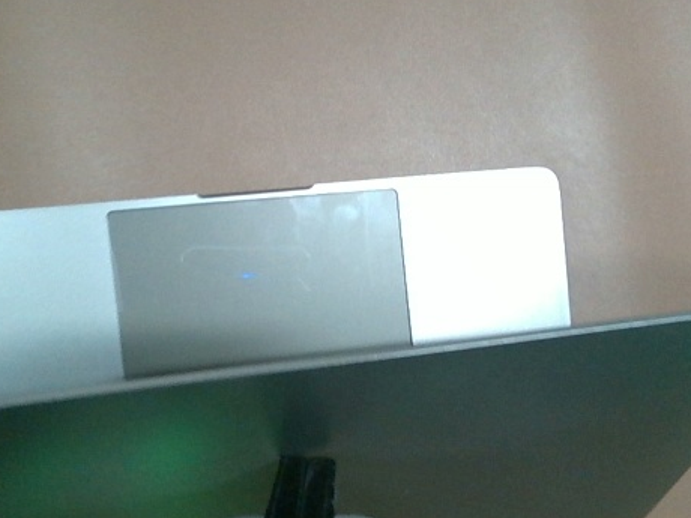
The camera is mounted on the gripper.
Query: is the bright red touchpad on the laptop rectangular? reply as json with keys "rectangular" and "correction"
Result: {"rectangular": true, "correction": "the touchpad is grey, not bright red"}
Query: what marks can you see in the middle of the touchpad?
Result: faint pale lines and a small blue spot
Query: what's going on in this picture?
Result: an open silver laptop sits on a brown surface, seen from above with its dark screen panel in the foreground and part of its palm rest and touchpad showing behind it.
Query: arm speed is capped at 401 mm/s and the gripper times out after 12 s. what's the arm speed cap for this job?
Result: 401 mm/s
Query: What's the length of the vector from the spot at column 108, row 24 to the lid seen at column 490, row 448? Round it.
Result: 25 centimetres.
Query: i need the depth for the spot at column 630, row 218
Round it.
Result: 31 centimetres.
